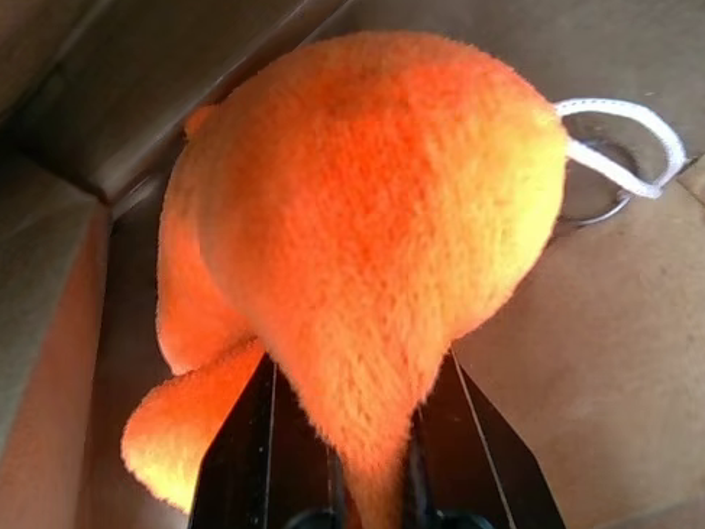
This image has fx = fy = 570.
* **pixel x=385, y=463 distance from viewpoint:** 65 millimeters
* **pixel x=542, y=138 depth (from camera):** 70 millimeters
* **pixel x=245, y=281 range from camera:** 68 millimeters
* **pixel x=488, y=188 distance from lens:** 66 millimeters
